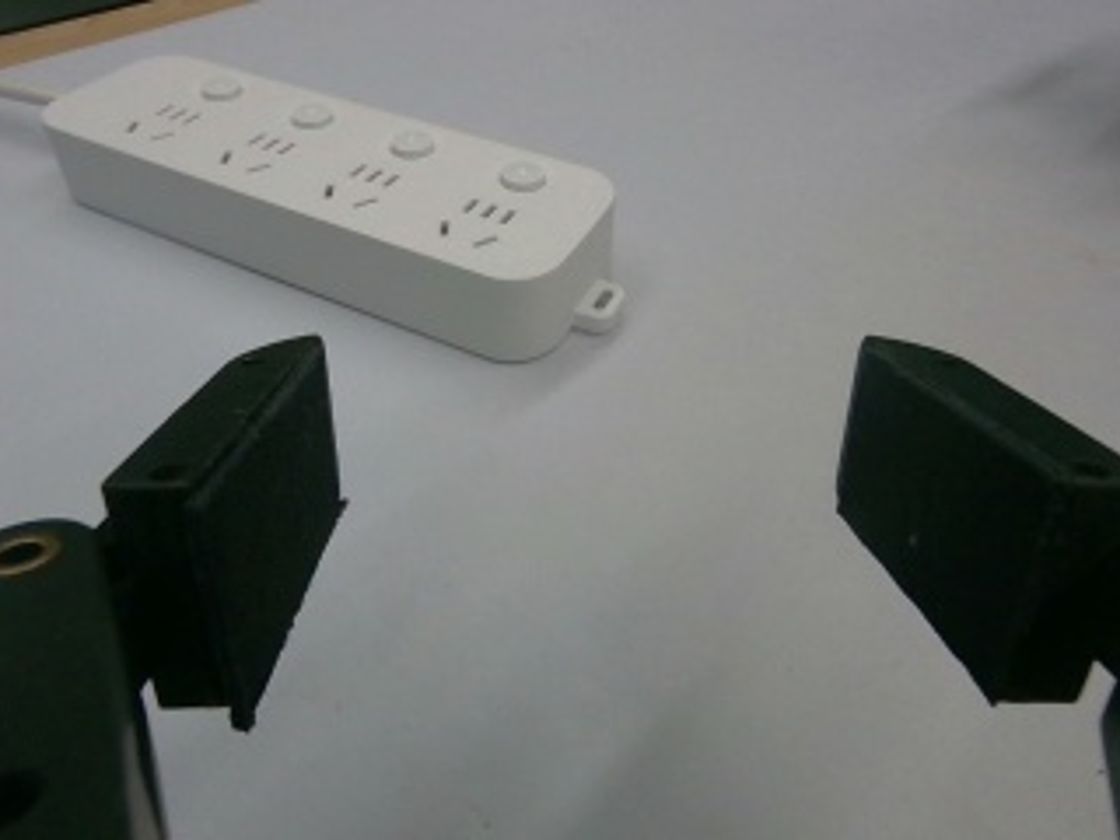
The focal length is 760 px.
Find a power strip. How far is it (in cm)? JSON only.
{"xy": [442, 229], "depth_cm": 22.7}
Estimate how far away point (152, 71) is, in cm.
28.9
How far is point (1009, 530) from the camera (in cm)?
7.9
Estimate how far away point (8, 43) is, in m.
0.423
